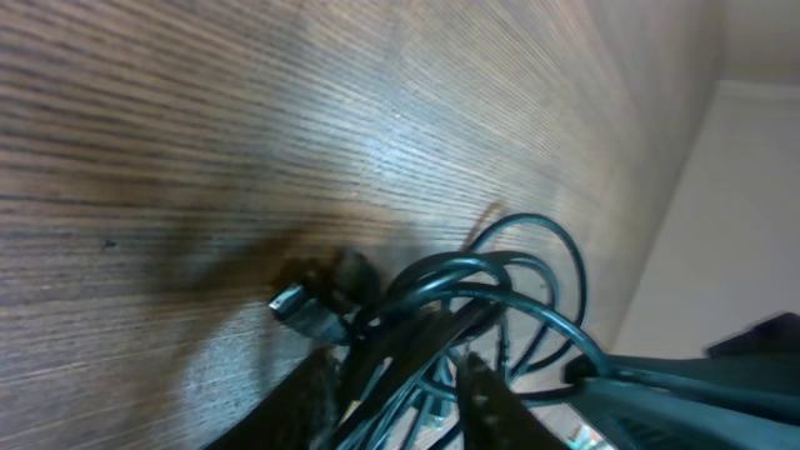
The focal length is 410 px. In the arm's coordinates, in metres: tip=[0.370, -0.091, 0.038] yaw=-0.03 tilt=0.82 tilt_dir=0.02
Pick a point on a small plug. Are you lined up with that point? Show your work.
Small plug: pixel (290, 306)
Spot straight below the gripper: (272, 282)
Offset right in the picture ≈ 0.003 m
Offset up in the picture ≈ -0.009 m
Picture right, in the arm's axes = (cos(yaw), sin(yaw)) = (cos(-0.03), sin(-0.03)) = (1.000, -0.030)
Picture up, in the arm's axes = (-sin(yaw), cos(yaw)) = (0.030, 1.000)
Move = offset right * picture right + offset up * picture up = 0.003 * (1.000, -0.030) + (-0.009) * (0.030, 1.000) = (0.003, -0.009) m
Goal = tip + move = (0.370, -0.091) + (0.003, -0.009) = (0.373, -0.100) m
Length of the move = sqrt(0.003^2 + (-0.009)^2) = 0.009 m
Lined up (within 0.02 m)? 0.009 < 0.02, so yes
